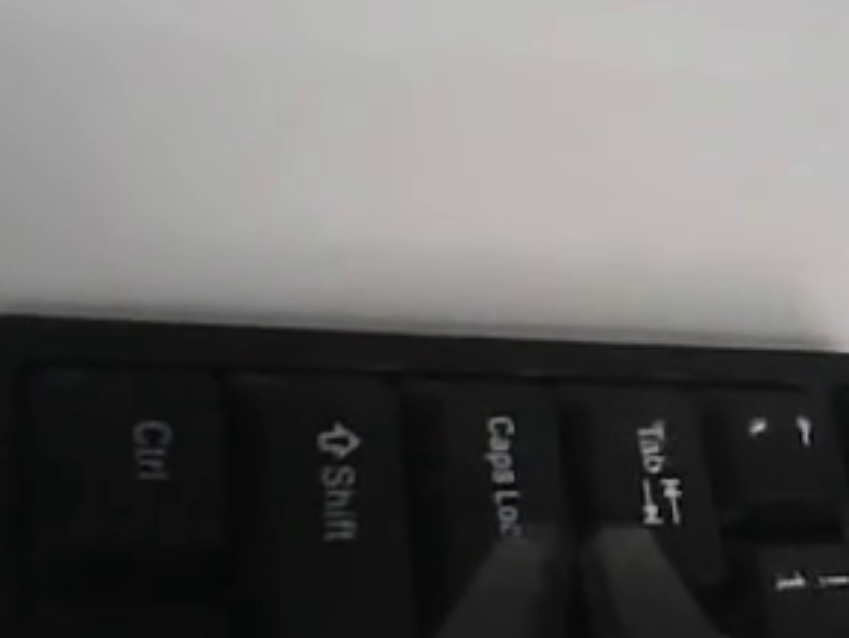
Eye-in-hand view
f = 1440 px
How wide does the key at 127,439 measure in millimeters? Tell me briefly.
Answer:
Looks like 18 mm.
